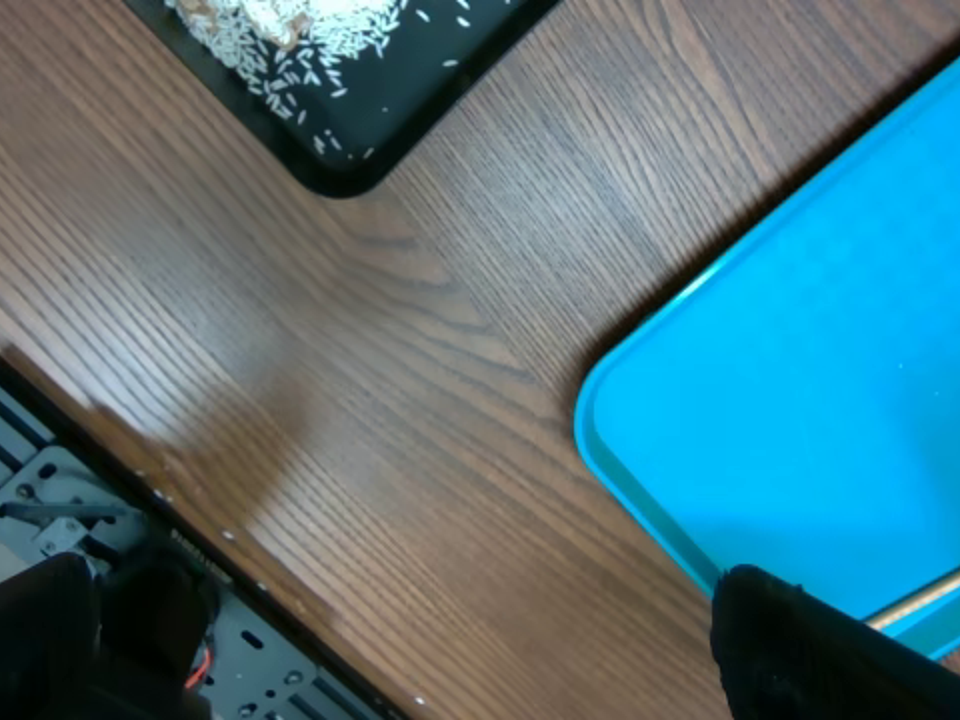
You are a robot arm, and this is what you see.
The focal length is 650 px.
What's the tool-frame vertical offset between the gripper's line and the black tray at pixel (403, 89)? No need to be exact. Roughly 5 cm up.
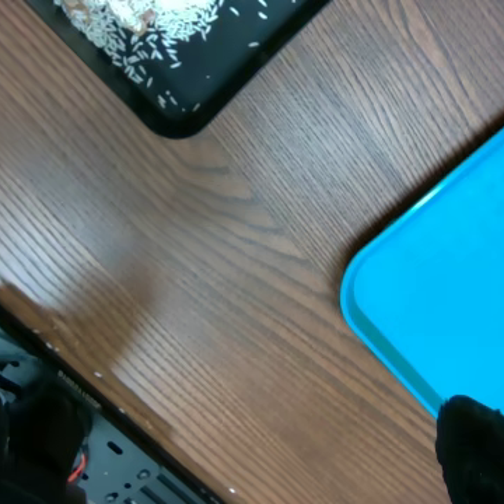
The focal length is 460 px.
What's the tool-frame vertical offset between the gripper's line and the black tray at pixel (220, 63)? No need to be exact. Roughly 5 cm up.
